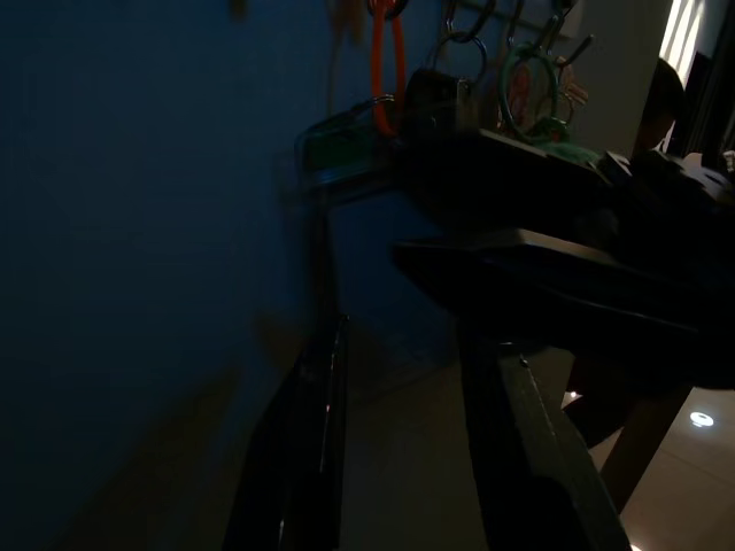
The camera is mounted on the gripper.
Let me know whether the spot at (498, 375) is farther from the camera than 2 inches.
yes
i need the depth for the spot at (307, 21)
5.0 inches
Am I right that the spot at (231, 239) is closer to the camera than the spot at (567, 452), or not?
no
Find the depth of the spot at (333, 405).
3.1 inches
the spot at (229, 101) further than 2.6 inches from cam
yes
